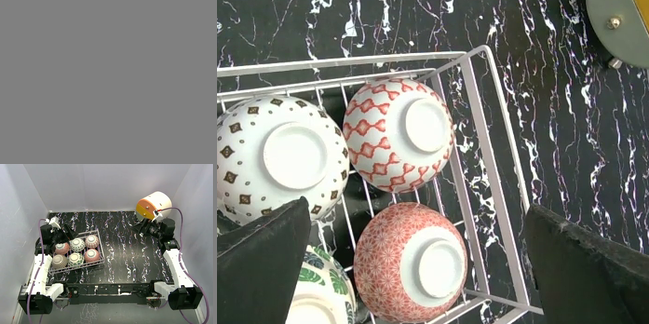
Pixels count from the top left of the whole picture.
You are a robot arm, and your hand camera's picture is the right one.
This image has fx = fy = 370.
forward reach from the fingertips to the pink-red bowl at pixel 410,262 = 5.1 cm
